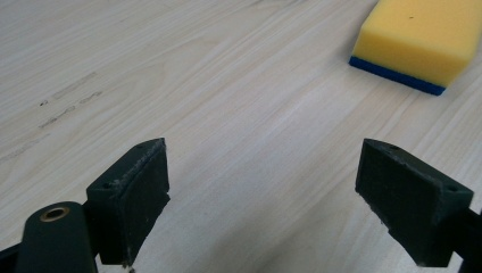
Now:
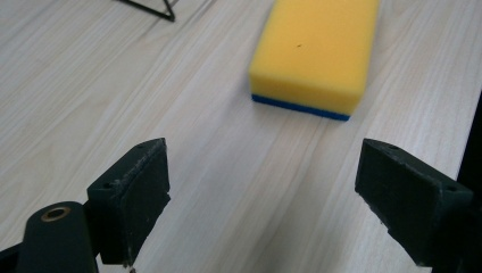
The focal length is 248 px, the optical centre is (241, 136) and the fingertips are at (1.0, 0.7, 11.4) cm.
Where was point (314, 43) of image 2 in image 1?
[426, 18]
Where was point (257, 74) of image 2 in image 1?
[369, 31]
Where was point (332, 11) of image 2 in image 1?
out of view
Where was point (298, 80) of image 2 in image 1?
[407, 41]
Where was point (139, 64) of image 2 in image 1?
[249, 21]
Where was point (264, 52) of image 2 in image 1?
[377, 17]
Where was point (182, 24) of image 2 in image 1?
[291, 1]
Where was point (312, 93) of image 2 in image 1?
[415, 57]
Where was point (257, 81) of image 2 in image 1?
[365, 38]
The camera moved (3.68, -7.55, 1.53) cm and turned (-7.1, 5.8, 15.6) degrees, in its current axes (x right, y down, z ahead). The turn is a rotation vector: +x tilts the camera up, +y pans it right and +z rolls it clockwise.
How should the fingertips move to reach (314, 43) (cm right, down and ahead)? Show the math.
In image 1: (426, 18)
Lens distortion: small
With the camera's turn undone = (426, 18) rotated by (7.1, -5.8, -15.6) degrees = (360, -57)
Shift in y = -57 - 43 = -100 px
Pixels from centre = -57 - 136 = -193 px
Depth = (focal length * move down - pixels from centre * move ahead) / shift = (248 * (-7.55) - (-193) * 1.53) / (-100) = (-1872.4 - (-295.29)) / (-100) = -1577.11 / (-100) = 15.8 cm
Right of the camera = (x - centre x) * depth / focal length = (314 - 241) * 15.8 / 248 = 4.7 cm
Down from the camera = (y - centre y) * depth / focal length = (43 - 136) * 15.8 / 248 = -5.9 cm
From the fingertips = (right, down, depth) - fingertips = (4.7, -5.9, 15.8) - (1.0, 0.7, 11.4) = (3.7, -6.6, 4.4) cm
Between the fingers? no
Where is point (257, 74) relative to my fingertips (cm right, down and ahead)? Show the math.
In image 1: (369, 31)
Lens distortion: small
With the camera's turn undone = (369, 31) rotated by (7.1, -5.8, -15.6) degrees = (309, -31)
Shift in y = -31 - 74 = -105 px
Pixels from centre = -31 - 136 = -167 px
Depth = (focal length * move down - pixels from centre * move ahead) / shift = (248 * (-7.55) - (-167) * 1.53) / (-105) = (-1872.4 - (-255.51)) / (-105) = -1616.89 / (-105) = 15.4 cm
Right of the camera = (x - centre x) * depth / focal length = (257 - 241) * 15.4 / 248 = 1.0 cm
Down from the camera = (y - centre y) * depth / focal length = (74 - 136) * 15.4 / 248 = -3.9 cm
From the fingertips = (right, down, depth) - fingertips = (1.0, -3.9, 15.4) - (1.0, 0.7, 11.4) = (0.0, -4.6, 4.0) cm
Between the fingers? no
